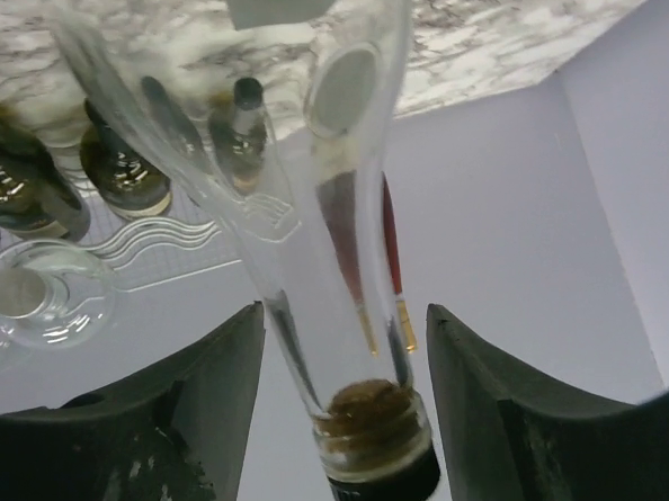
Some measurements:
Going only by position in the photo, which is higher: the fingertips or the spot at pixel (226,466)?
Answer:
the fingertips
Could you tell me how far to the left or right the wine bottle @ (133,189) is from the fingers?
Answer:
left: 20.6 centimeters
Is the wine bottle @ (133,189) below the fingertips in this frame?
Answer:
no
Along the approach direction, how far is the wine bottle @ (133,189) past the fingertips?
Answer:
roughly 22.5 centimeters
